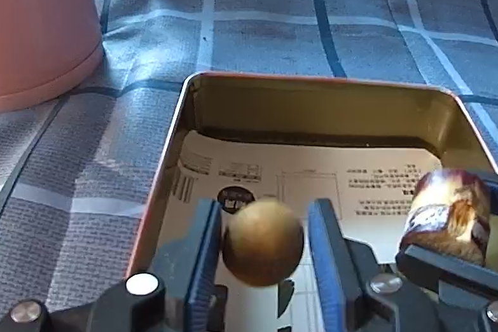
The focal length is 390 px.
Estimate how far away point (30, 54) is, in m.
0.237
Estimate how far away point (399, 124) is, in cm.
21.9
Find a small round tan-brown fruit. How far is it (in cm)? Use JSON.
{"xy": [264, 238], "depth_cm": 10.4}
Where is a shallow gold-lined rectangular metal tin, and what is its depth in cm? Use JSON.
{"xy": [222, 105], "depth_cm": 21.6}
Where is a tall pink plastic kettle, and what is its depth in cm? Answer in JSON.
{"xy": [13, 28], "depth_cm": 22.3}
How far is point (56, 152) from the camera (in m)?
0.203
